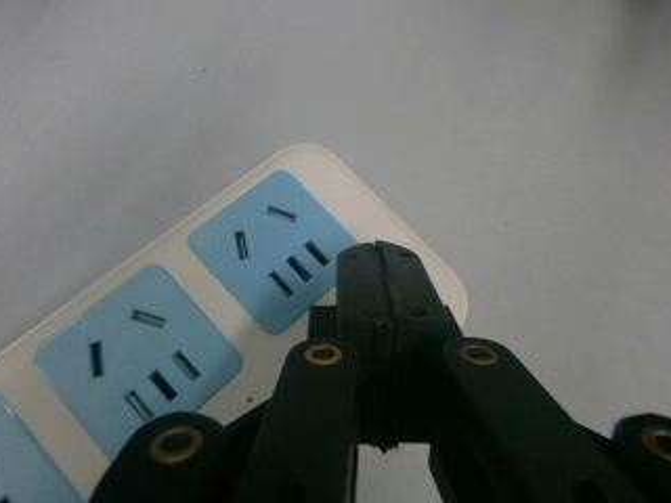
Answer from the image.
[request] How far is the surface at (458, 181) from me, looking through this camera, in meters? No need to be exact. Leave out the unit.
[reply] 0.17
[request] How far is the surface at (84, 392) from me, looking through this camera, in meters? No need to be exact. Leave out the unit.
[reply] 0.10
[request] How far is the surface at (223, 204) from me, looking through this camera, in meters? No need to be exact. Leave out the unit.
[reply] 0.12
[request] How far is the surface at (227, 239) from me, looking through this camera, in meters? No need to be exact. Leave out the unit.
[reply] 0.11
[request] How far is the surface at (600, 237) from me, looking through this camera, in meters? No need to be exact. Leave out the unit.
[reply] 0.17
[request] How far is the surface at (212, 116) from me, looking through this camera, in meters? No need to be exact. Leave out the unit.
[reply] 0.16
